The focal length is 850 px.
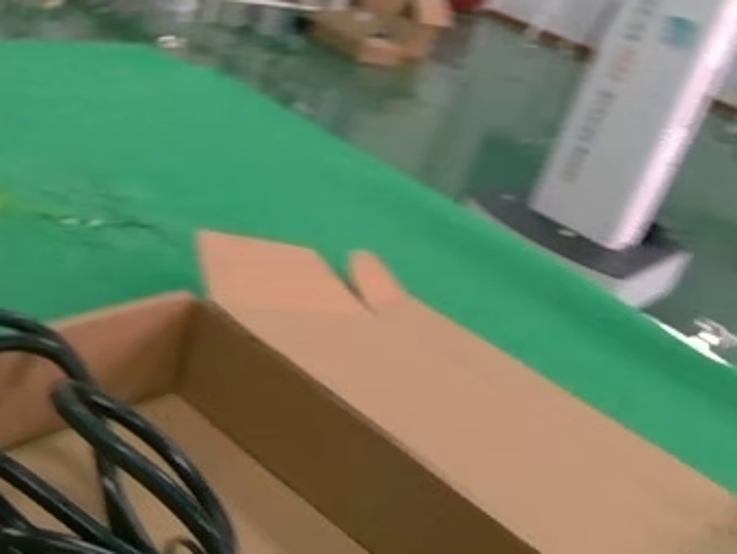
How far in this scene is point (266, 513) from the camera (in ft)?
1.180

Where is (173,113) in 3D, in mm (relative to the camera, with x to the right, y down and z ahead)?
(-179, -150, 764)

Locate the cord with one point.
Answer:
[122, 524]

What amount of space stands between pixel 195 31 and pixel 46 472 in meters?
4.221

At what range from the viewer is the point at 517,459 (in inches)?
17.73

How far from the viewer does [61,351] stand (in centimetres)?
31.6

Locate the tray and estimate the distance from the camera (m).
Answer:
(487, 459), 0.437 m

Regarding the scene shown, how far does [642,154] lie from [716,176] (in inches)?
103.13

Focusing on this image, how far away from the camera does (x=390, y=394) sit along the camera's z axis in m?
0.453

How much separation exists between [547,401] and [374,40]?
4513 millimetres

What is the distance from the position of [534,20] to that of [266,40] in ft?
9.229

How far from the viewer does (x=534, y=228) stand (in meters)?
2.405

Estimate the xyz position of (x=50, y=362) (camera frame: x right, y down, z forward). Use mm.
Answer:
(-126, 34, 332)

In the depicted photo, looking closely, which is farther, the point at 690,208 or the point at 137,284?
the point at 690,208

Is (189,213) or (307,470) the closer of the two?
(307,470)

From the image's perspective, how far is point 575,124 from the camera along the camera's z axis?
2.377 m

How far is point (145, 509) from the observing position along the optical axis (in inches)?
13.26

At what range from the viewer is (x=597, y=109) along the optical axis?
233.7 cm

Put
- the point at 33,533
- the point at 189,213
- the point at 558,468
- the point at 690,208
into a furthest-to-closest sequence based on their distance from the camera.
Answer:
the point at 690,208 > the point at 189,213 > the point at 558,468 > the point at 33,533
